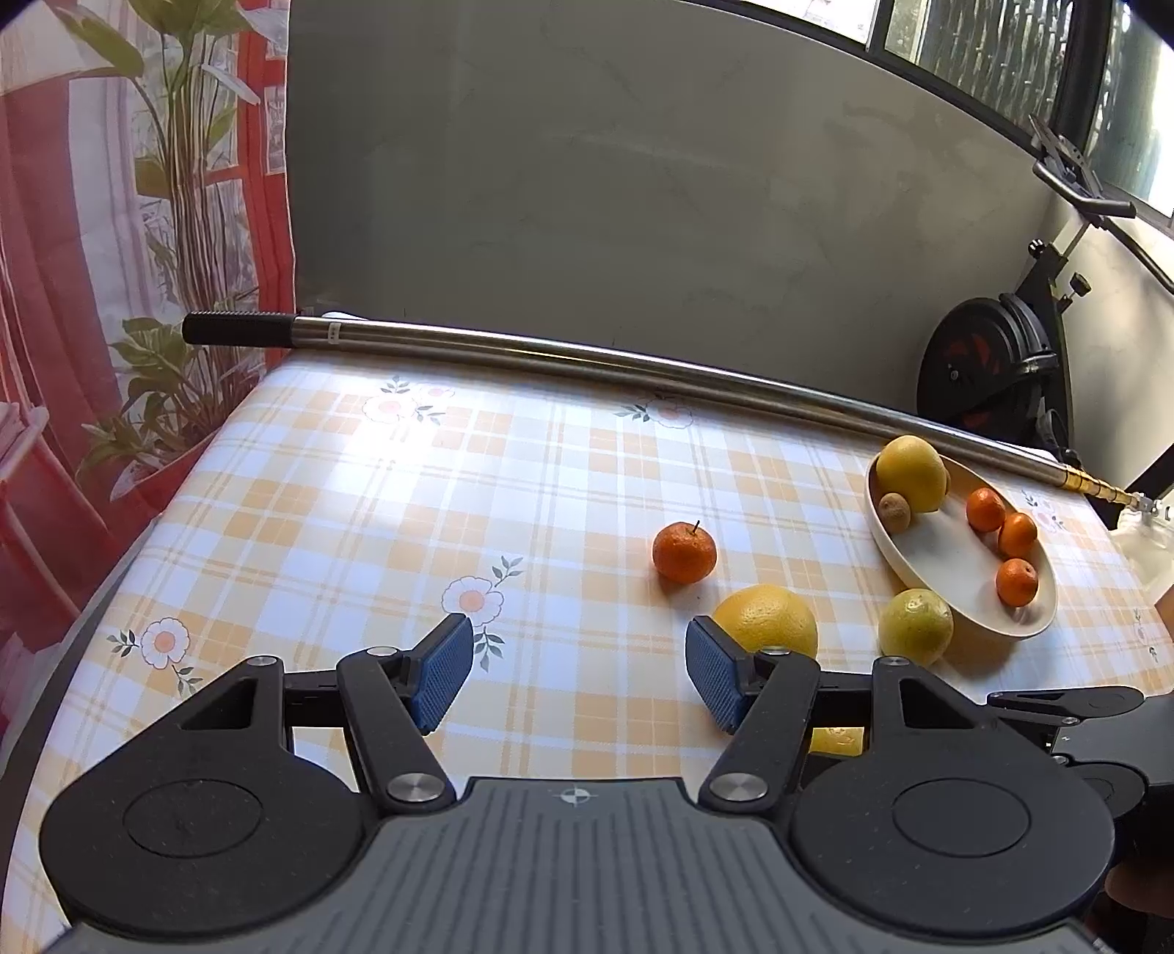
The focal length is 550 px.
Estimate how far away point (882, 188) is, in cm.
109.9
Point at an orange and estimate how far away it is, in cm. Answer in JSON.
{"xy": [682, 548], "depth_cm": 28.7}
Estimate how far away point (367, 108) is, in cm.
103.3
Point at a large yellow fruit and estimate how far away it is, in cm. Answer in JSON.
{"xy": [764, 614], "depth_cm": 22.9}
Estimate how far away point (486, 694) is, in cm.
23.5
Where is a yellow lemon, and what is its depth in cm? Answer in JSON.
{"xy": [915, 627], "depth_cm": 25.6}
